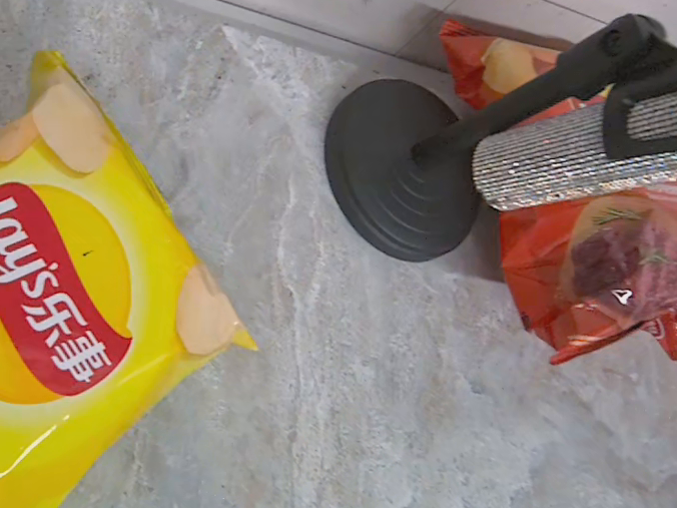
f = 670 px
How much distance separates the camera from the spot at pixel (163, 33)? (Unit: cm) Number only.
36.8
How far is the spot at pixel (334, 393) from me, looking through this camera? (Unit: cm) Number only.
37.9
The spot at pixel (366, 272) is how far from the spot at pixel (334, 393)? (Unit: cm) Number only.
6.9
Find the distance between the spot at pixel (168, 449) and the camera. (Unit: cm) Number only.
32.3
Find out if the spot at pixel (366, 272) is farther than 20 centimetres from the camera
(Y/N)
Y.
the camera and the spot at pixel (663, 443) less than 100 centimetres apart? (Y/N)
Y.
